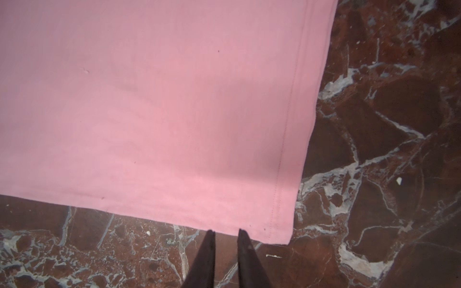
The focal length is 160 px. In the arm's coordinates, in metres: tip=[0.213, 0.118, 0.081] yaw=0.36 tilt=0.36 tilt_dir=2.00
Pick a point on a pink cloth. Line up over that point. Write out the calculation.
Pink cloth: pixel (157, 98)
Spot straight below the gripper: (224, 189)
Offset right in the picture ≈ -0.065 m
Offset up in the picture ≈ 0.085 m
Picture right, in the arm's axes = (cos(yaw), sin(yaw)) = (cos(0.36), sin(0.36)) = (0.936, 0.352)
Picture up, in the arm's axes = (-sin(yaw), cos(yaw)) = (-0.352, 0.936)
Move = offset right × picture right + offset up × picture up = -0.065 × (0.936, 0.352) + 0.085 × (-0.352, 0.936) = (-0.091, 0.057) m
New position = tip + move = (0.213, 0.118) + (-0.091, 0.057) = (0.122, 0.175) m
Distance to move = √((-0.091)² + 0.057²) = 0.107 m
Lined up before the move (within 0.02 m)? 0.107 ≥ 0.02, so no
